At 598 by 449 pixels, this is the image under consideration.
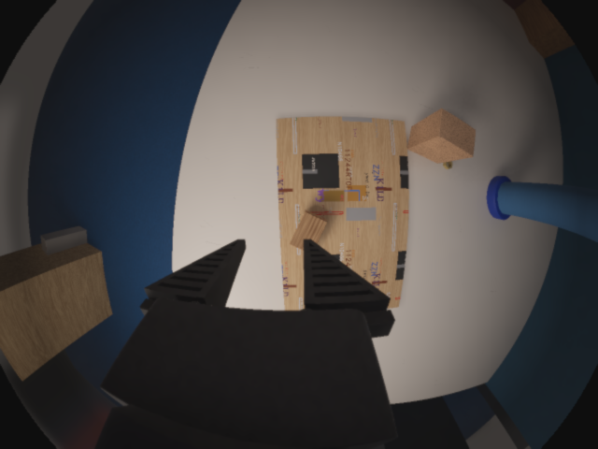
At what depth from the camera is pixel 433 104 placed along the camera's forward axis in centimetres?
26.5

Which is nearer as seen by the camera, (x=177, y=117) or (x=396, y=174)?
(x=396, y=174)

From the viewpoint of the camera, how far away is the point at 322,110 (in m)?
0.282

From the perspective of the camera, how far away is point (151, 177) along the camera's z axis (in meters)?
0.933

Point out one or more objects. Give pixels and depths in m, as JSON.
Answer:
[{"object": "box", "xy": [442, 137], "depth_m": 0.191}, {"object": "block", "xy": [308, 229], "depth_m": 0.285}]

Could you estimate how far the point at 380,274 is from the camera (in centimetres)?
31.4

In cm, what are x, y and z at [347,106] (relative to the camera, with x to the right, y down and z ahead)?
(7.5, -18.5, 27.8)

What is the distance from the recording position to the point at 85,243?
102.4 centimetres

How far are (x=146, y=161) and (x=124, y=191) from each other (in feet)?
0.884

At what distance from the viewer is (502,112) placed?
24.6 cm

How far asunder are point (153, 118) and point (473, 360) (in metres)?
1.780

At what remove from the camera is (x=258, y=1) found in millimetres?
242

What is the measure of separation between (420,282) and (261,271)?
0.282 meters

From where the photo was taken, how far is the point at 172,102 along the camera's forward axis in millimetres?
860

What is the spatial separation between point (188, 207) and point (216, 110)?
172 millimetres

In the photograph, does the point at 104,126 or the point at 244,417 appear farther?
the point at 104,126

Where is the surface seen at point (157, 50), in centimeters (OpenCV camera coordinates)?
(-97.0, -119.4, 79.4)

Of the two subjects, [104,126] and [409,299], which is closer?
[409,299]
